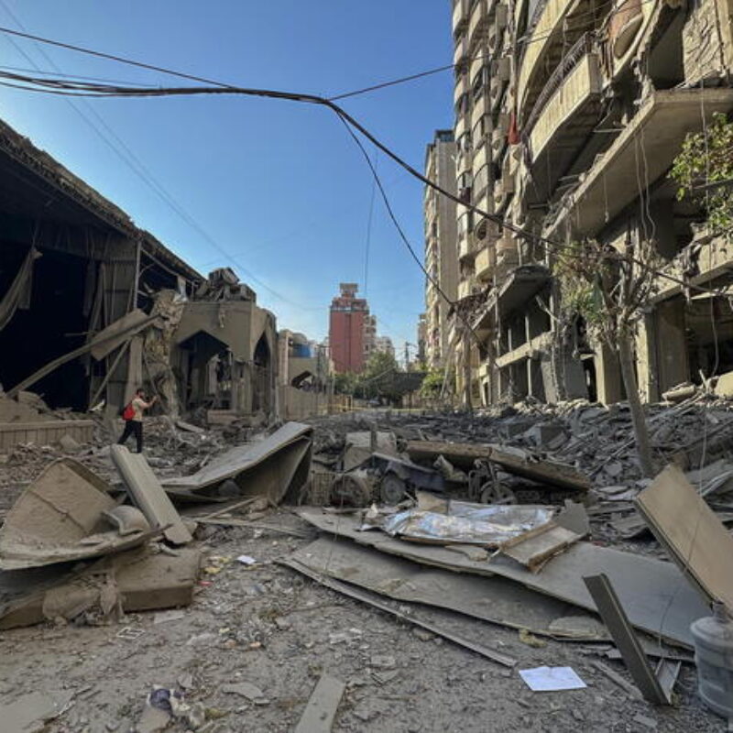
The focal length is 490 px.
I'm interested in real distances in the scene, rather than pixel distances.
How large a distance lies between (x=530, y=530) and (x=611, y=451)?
5.49 metres

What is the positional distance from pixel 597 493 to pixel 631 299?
2.64 metres

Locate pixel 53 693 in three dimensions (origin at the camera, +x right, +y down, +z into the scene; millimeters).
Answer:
(-1524, 1591, 2389)

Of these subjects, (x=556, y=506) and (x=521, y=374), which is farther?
(x=521, y=374)

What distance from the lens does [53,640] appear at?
2918 mm

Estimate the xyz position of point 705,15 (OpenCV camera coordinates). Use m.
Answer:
(6.64, -6.87, 9.59)

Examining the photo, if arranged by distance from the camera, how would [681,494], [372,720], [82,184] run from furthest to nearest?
[82,184]
[681,494]
[372,720]

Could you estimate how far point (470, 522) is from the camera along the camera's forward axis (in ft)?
14.1

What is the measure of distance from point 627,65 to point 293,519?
47.6 feet

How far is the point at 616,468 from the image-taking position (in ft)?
25.0

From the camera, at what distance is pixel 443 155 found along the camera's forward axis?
54375mm

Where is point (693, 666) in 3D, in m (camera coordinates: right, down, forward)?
(1.71, 1.57, 2.57)

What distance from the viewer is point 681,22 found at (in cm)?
1120

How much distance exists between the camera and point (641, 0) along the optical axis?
39.5 feet

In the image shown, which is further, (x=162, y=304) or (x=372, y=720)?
(x=162, y=304)

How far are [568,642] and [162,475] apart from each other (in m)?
7.59

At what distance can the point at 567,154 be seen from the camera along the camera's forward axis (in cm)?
1750

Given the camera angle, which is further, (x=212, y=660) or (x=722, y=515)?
(x=722, y=515)

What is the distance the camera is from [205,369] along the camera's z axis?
889 inches

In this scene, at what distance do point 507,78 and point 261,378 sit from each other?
70.3ft

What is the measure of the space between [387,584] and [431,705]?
4.37ft

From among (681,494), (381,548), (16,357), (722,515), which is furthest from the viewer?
(16,357)

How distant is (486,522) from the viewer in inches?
173
